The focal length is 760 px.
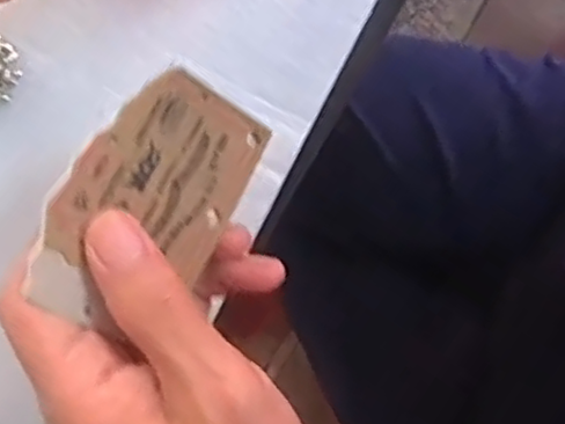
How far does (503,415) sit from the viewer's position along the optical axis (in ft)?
1.523

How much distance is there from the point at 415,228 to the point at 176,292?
28.7 centimetres

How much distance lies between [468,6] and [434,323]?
28.71 inches

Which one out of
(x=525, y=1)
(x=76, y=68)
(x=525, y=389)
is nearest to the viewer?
(x=76, y=68)

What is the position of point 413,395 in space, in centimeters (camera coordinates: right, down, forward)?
(7.9, 11.1, 47.7)

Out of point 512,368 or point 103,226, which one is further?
point 512,368

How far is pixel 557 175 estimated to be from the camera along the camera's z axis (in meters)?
0.461

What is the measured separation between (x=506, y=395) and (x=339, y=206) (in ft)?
0.489

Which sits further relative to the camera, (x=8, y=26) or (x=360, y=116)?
(x=360, y=116)

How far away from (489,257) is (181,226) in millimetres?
281

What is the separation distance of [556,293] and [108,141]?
1.064 feet

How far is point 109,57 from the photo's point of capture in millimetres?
306

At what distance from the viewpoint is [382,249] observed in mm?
497

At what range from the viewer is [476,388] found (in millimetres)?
471

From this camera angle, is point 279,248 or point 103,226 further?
point 279,248

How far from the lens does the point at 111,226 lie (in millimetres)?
225

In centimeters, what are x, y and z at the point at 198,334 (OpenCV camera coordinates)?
(-2.4, 3.5, 22.2)

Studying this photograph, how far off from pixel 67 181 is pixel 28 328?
4.4 centimetres

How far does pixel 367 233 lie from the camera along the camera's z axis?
1.634ft

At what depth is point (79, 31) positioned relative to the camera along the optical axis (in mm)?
308

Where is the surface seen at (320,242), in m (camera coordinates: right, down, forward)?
(0.024, 0.020, 0.505)

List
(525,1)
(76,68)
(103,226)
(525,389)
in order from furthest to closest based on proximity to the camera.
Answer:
(525,1)
(525,389)
(76,68)
(103,226)

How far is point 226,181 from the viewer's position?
0.251m
